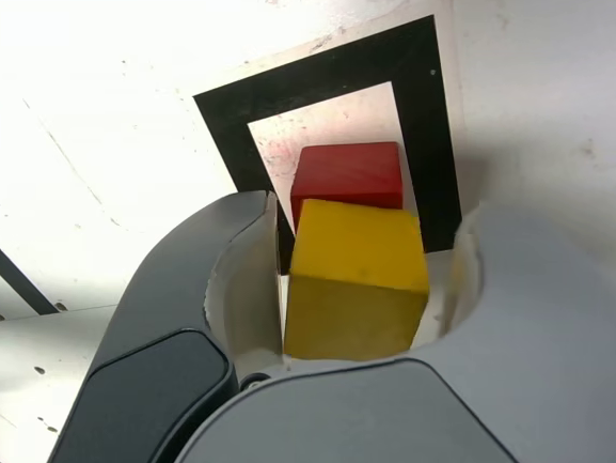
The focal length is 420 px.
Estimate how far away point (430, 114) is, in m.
0.164
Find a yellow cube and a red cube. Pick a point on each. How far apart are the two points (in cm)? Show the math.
Yellow cube: at (357, 282), depth ≈ 11.7 cm
Red cube: at (349, 172), depth ≈ 15.9 cm
Gap in the image plane ≈ 3.7 cm
Depth gap = 15.9 - 11.7 = 4.2 cm
Straight-line distance = √(gap in the image plane² + depth gap²) = √(3.7² + 4.2²) = 5.6 cm
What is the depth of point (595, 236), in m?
0.184
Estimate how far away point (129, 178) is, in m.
0.210
